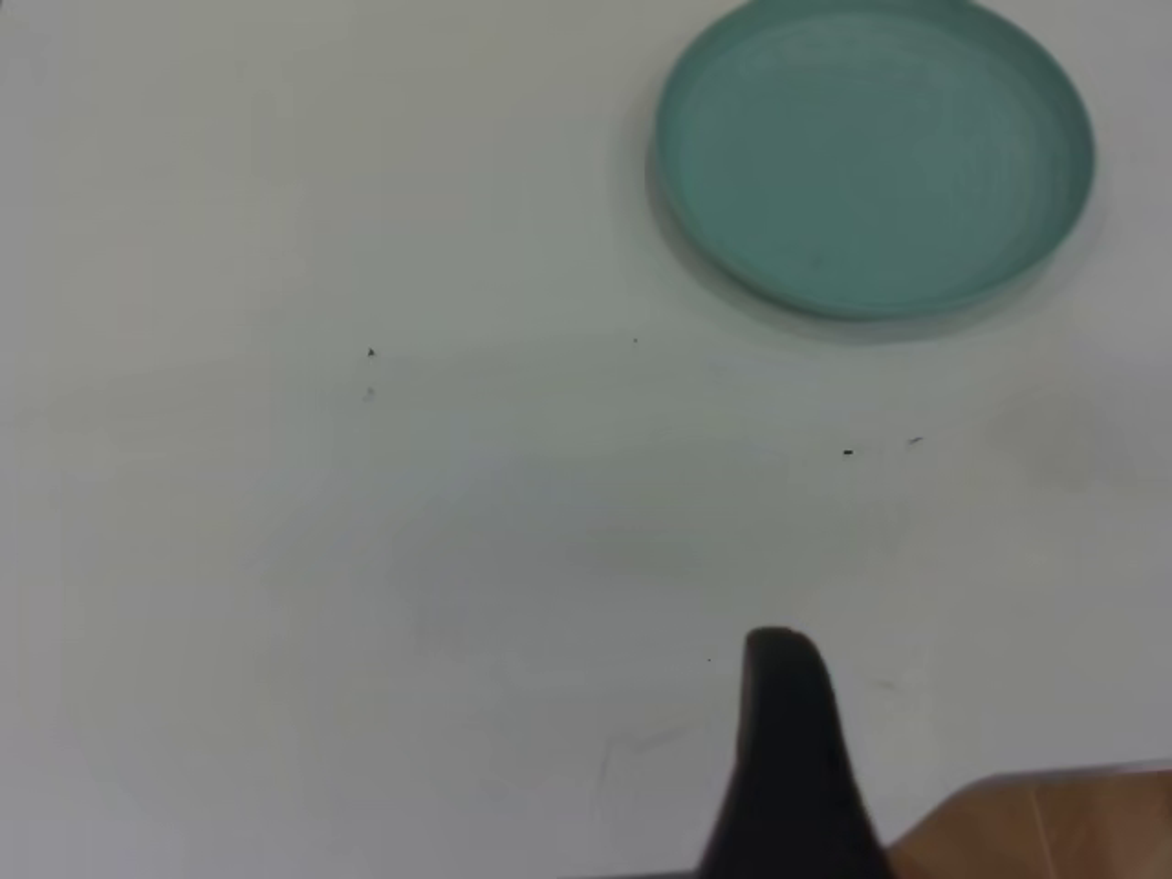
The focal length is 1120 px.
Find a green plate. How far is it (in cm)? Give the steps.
Location: (872, 156)
Endpoints: (656, 159), (1092, 159)
Apparent span = 1092 − 656 = 436 px
Physical span ≈ 19.6 cm
Depth = focal length × physical span / apparent span = 1120 × 19.6 / 436 = 50.3 cm
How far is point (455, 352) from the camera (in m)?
0.495
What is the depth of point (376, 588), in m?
0.448
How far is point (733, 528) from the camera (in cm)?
45.3
